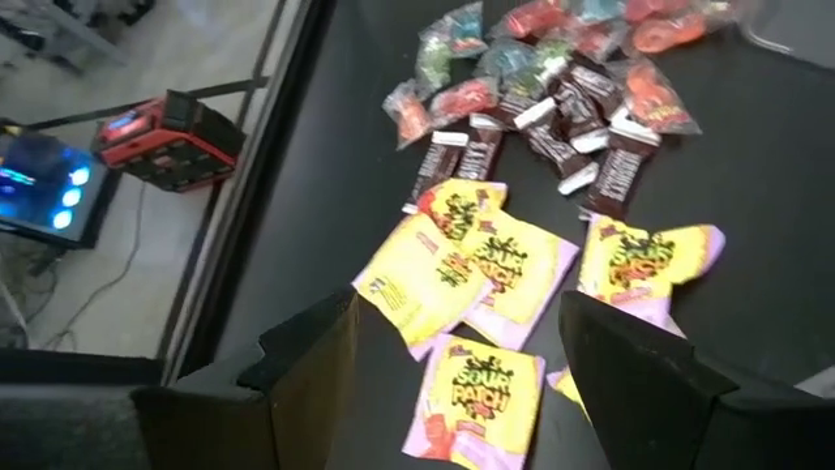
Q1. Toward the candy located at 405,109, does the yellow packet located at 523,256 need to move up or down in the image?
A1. Up.

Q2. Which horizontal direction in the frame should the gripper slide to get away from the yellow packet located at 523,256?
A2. Left.

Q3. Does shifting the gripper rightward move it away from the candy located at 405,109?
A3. Yes.

